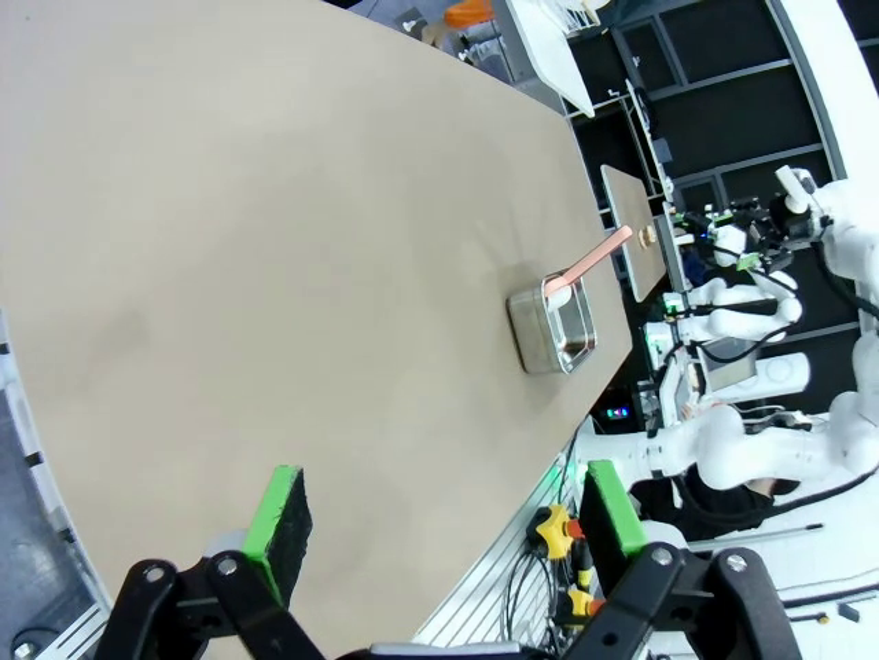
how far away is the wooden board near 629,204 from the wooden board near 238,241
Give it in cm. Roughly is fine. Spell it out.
Two hundred twenty-one centimetres.
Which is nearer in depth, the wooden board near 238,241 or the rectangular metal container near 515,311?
The wooden board.
